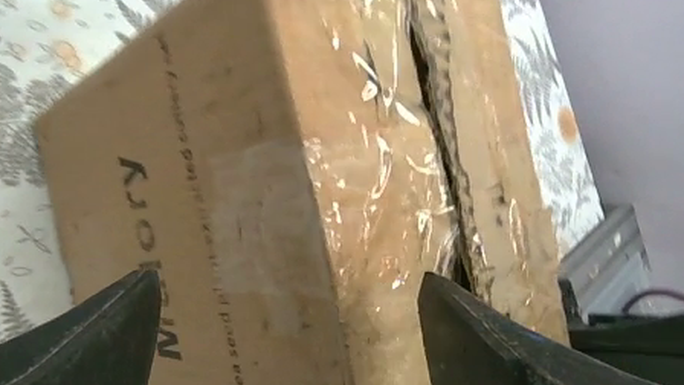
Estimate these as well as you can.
Guess how far the box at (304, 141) is from the lens. Answer: 6.0 inches or so.
So if I just push forward from here, do I pass within 0.38 inches of the box? Answer: nope
